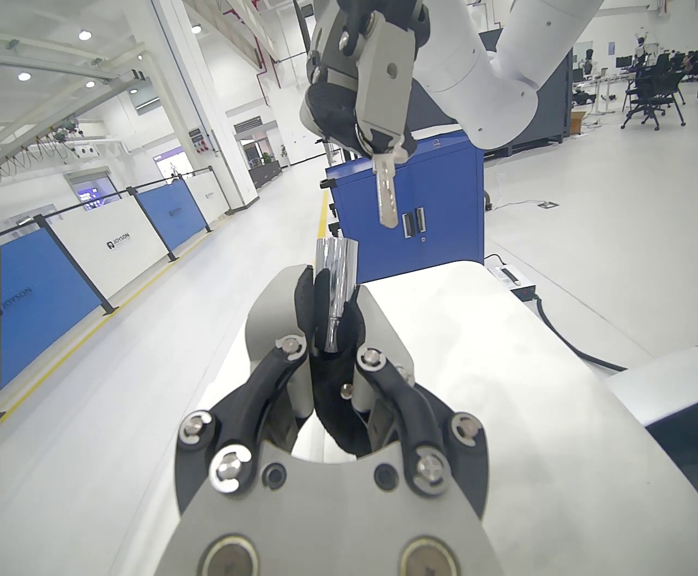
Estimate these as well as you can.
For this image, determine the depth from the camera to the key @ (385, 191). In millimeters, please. 116 mm.
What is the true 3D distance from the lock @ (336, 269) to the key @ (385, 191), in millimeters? 41 mm.
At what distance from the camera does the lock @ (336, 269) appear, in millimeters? 114 mm.
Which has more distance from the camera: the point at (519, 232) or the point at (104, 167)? The point at (104, 167).
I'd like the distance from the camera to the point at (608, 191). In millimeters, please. 2046 mm.
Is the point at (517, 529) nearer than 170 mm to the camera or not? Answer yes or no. No.
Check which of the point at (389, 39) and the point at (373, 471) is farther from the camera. The point at (389, 39).
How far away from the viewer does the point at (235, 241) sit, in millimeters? 3873 mm.
